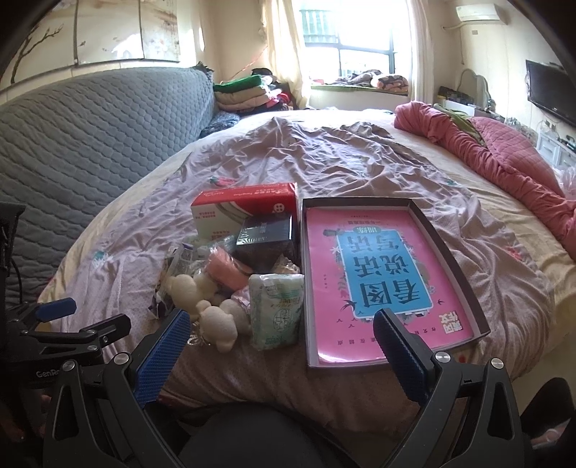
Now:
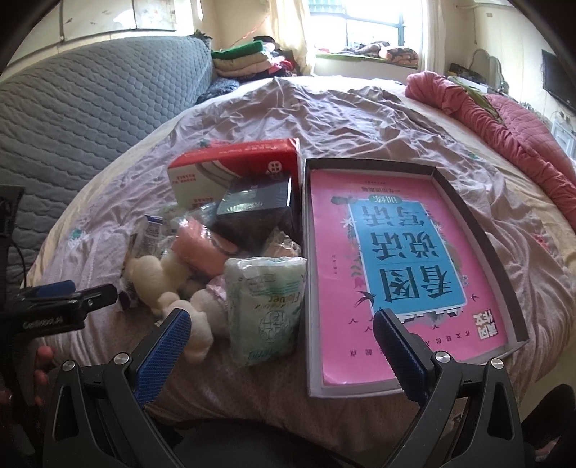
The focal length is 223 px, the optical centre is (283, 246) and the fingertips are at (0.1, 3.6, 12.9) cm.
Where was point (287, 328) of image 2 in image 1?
[292, 322]
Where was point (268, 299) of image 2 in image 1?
[279, 301]
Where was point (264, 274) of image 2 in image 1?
[276, 284]
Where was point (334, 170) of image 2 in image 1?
[325, 207]
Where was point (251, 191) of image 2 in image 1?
[262, 227]
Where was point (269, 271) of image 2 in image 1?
[279, 282]
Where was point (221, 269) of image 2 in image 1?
[243, 284]
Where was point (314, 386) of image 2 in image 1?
[312, 364]
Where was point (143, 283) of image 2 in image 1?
[180, 295]
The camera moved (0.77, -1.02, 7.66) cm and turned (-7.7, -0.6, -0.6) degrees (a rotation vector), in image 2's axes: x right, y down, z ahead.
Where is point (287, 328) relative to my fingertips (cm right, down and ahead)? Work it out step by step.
Match in image 1: (292, 322)
Lens distortion: small
With the camera's turn undone = (292, 322) rotated by (7.7, 0.6, 0.6) degrees = (293, 290)
Parallax in y = 290 - 328 = -38 px
Pixels from centre = 290 - 246 = 44 px
Depth = (focal length × move down - pixels from centre × move ahead) / parallax = (223 × (-1.02) - 44 × 7.66) / (-38) = (-227.46 - 337.04) / (-38) = -564.5 / (-38) = 14.9 cm
Right of the camera ≈ 0.2 cm
Down from the camera ≈ 5.7 cm
From the fingertips = (right, down, depth) - fingertips = (0.2, 5.7, 14.9) - (0.1, 3.6, 12.9) = (0.1, 2.1, 2.0) cm
Would the fingertips close on that exact spot? no
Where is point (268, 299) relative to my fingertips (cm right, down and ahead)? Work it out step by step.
Match in image 1: (279, 301)
Lens distortion: small
With the camera's turn undone = (279, 301) rotated by (7.7, 0.6, 0.6) degrees = (281, 270)
Parallax in y = 270 - 299 = -29 px
Pixels from centre = 270 - 246 = 24 px
Depth = (focal length × move down - pixels from centre × move ahead) / parallax = (223 × (-1.02) - 24 × 7.66) / (-29) = (-227.46 - 183.84) / (-29) = -411.3 / (-29) = 14.2 cm
Right of the camera = (x - centre x) × depth / focal length = (268 - 283) × 14.2 / 223 = -1.0 cm
Down from the camera = (y - centre y) × depth / focal length = (299 - 246) × 14.2 / 223 = 3.4 cm
From the fingertips = (right, down, depth) - fingertips = (-1.0, 3.4, 14.2) - (0.1, 3.6, 12.9) = (-1.1, -0.2, 1.3) cm
Would the fingertips close on that exact spot? maybe
